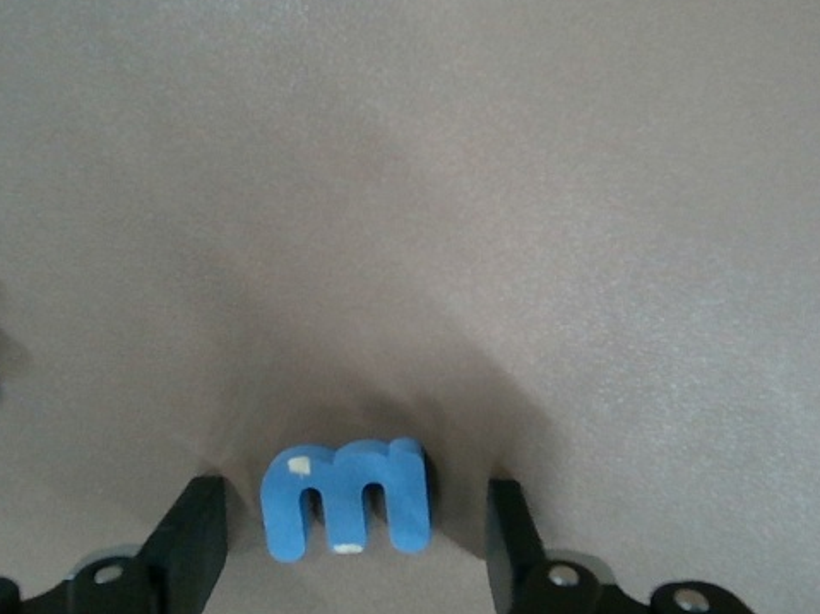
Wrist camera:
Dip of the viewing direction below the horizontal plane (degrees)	80
